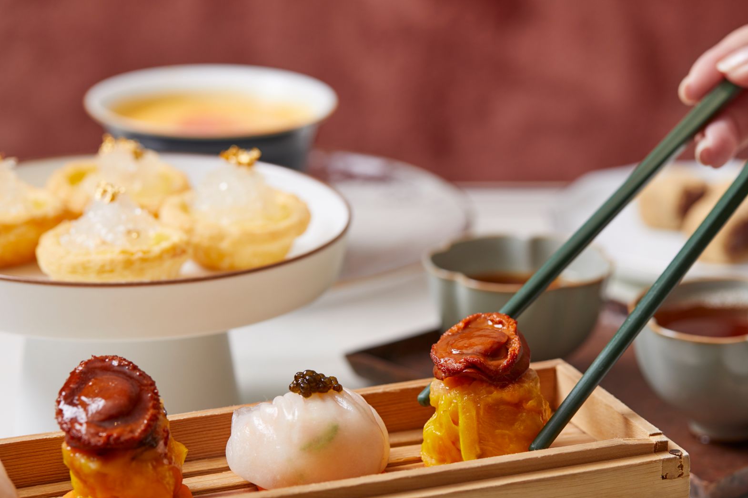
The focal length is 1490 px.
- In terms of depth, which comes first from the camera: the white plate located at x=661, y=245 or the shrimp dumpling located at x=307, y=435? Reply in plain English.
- The shrimp dumpling is closest.
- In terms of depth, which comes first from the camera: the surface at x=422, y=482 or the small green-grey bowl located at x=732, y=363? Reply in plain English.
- The surface at x=422, y=482 is closest.
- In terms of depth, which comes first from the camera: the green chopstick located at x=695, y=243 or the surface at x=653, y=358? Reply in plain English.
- The green chopstick located at x=695, y=243 is closest.
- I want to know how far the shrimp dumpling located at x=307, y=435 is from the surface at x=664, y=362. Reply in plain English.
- It's about 161 millimetres.
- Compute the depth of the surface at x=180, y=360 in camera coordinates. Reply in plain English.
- Its depth is about 541 millimetres.
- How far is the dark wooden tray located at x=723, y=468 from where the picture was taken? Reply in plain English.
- About 538 millimetres.
